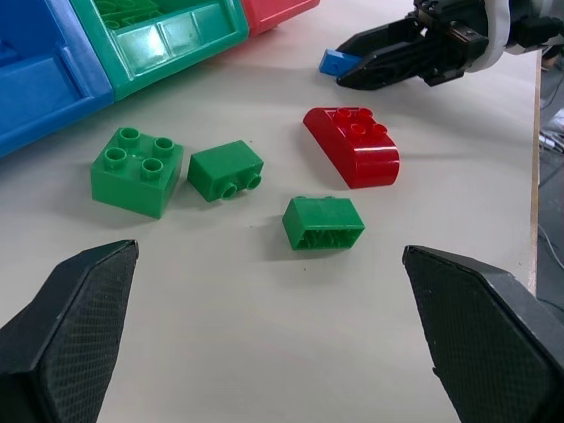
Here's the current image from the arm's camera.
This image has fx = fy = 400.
Side to side, the width of the small blue block at <336, 64> is about 0.02 metres.
Side to side, the width of the small green studded brick at <318, 224> is about 0.02 metres.
Taking its longest dimension, the small green studded brick at <318, 224> measures about 0.04 metres.
Of the small blue block at <336, 64> and the small green studded brick at <318, 224>, the one in front from the camera's view is the small green studded brick.
Along the camera's viewing axis, the small green block at <136, 169> is 0.16 metres out.
